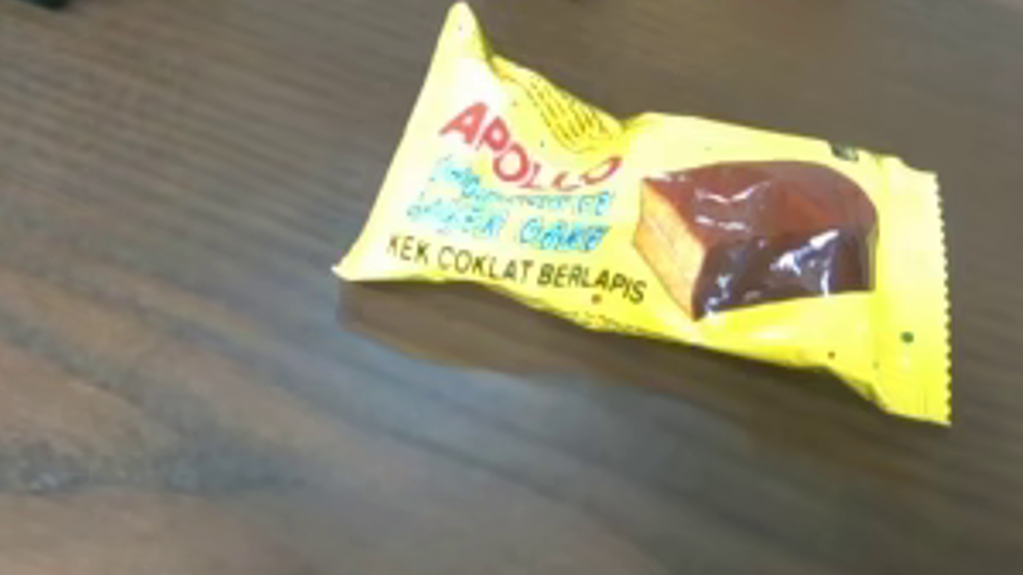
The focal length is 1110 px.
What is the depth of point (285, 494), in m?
0.19
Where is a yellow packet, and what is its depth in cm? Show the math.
Location: (740, 241)
Edge pixels: (403, 141), (944, 274)
Size in the image = sqrt((944 - 403)**2 + (274 - 141)**2) = 557 px
Real size ~ 10.2 cm
Distance = focal length * real size / size in the image = 1110 * 10.2 / 557 = 20.3 cm
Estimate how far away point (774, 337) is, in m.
0.20
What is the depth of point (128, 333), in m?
0.20
